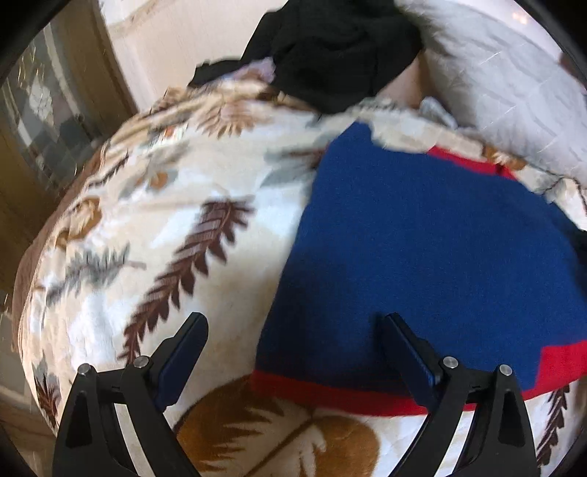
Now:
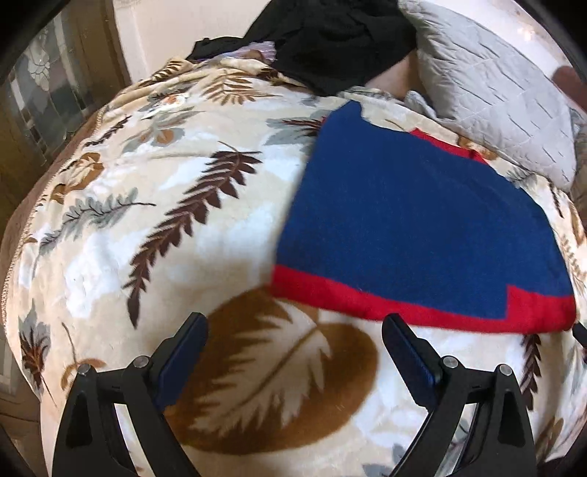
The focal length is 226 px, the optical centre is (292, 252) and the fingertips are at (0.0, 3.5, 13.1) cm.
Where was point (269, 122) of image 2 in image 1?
[267, 157]
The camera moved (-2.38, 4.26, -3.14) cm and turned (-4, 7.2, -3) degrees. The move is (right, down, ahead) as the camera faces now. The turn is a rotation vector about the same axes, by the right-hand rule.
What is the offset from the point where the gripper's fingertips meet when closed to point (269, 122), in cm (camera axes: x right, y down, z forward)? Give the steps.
Same point in image 1: (267, 157)
Lens distortion: too large to triangulate
Estimated depth ≈ 27.5 cm
Right of the camera ≈ -3.2 cm
Down from the camera ≈ -18.0 cm
Offset = (right, down, depth) − fingertips = (-3.2, -18.0, 27.5) − (0.0, 3.5, 13.1) = (-3.2, -21.5, 14.4) cm
Would the fingertips close on that exact spot? no
